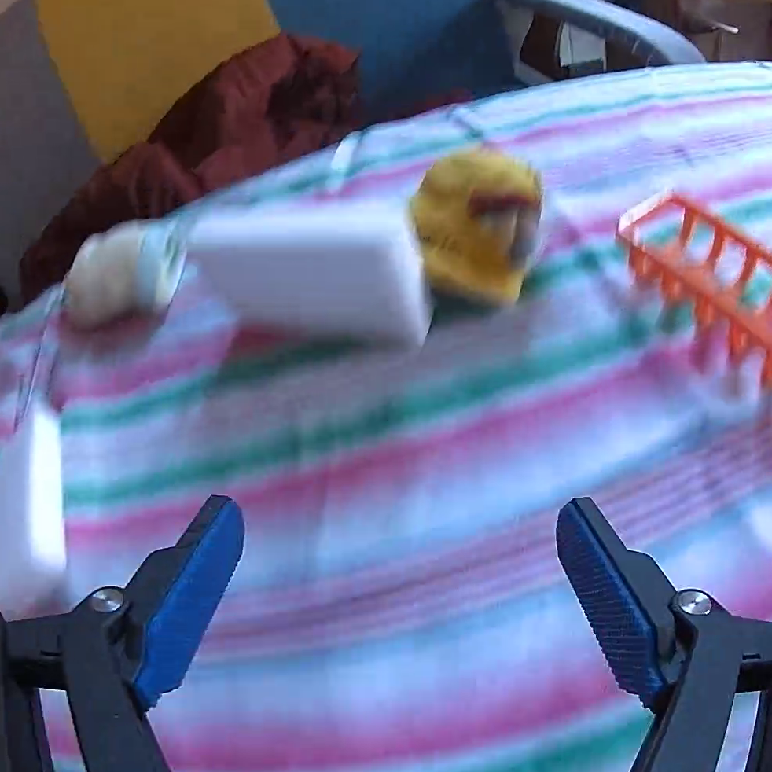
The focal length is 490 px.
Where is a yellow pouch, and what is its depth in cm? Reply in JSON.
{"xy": [480, 235], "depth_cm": 17.7}
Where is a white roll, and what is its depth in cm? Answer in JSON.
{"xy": [126, 274], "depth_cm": 23.7}
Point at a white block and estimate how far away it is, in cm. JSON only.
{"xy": [315, 274], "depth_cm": 17.4}
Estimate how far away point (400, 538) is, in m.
0.153
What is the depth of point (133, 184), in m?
0.424
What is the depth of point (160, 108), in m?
0.648
